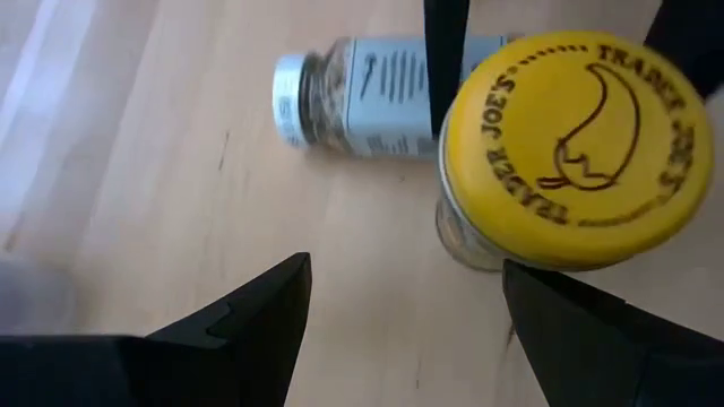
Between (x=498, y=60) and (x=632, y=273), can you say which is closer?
(x=498, y=60)

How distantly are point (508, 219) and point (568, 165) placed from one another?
0.02 m

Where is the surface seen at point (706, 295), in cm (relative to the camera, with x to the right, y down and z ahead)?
(14.8, 3.8, 15.8)

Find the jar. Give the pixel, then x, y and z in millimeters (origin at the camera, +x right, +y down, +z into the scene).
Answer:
(577, 153), at (41, -10, 70)

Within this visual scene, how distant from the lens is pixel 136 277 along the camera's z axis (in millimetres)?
206

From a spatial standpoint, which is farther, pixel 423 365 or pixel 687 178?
pixel 423 365

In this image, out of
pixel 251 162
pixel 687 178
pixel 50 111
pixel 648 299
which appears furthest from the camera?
pixel 50 111

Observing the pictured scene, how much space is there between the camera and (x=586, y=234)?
6.7 centimetres

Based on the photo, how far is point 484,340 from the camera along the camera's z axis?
0.556 feet

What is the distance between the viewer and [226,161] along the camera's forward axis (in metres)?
0.21

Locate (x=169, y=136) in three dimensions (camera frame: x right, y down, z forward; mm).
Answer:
(-118, -43, 220)

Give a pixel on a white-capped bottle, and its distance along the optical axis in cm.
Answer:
(362, 84), 15.4 cm

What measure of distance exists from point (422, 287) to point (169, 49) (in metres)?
0.21

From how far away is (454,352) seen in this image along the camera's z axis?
6.74 inches

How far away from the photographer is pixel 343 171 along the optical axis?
7.73 inches

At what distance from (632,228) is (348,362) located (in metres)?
0.14

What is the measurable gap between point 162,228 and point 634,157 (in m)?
0.22

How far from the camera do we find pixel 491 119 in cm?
7.4

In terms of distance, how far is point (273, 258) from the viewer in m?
0.20
